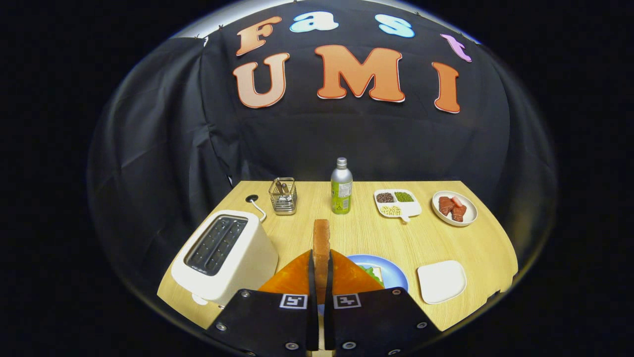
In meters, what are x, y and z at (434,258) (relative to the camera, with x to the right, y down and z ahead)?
(0.295, 0.217, 0.304)

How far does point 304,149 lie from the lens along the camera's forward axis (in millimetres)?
745

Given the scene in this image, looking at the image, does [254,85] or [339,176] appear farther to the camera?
[254,85]

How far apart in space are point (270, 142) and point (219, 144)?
33.7 cm

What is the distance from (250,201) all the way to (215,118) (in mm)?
602

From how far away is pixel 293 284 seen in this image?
8.2cm

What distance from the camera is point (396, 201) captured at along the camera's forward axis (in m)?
0.527

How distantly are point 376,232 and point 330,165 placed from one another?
1.446 ft

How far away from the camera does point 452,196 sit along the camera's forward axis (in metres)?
0.508

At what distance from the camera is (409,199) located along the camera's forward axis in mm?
534

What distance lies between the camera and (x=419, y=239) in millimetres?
375

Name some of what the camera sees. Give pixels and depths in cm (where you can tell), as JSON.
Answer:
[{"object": "bottle", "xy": [341, 186], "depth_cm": 45.2}, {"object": "blue plate", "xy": [391, 270], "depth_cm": 28.7}, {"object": "greens", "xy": [370, 272]}, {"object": "wire caddy", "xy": [283, 196]}, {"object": "white tray", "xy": [442, 281]}, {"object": "toaster", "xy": [225, 255], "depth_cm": 18.9}]

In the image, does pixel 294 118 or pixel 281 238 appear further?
pixel 294 118

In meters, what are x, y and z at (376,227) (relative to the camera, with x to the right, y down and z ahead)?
(0.163, 0.144, 0.444)

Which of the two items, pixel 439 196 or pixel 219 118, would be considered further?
pixel 219 118

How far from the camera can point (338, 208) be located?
0.500 m

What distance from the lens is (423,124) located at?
56.7 cm

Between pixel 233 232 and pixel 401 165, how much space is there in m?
0.731
